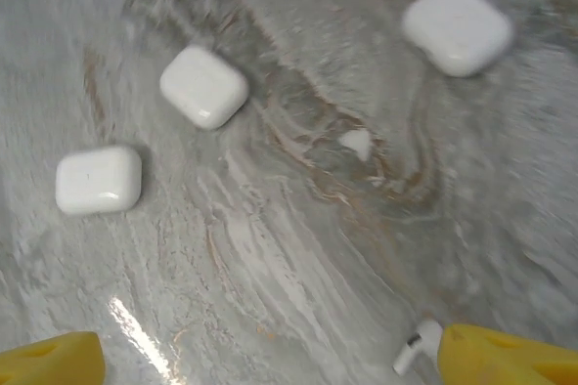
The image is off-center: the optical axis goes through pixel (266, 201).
Express the white earbud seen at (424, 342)'s location in a fingertip-centered frame whose axes match the camera (x right, y up, z backward). Units: meters.
(0.077, -0.034, -0.094)
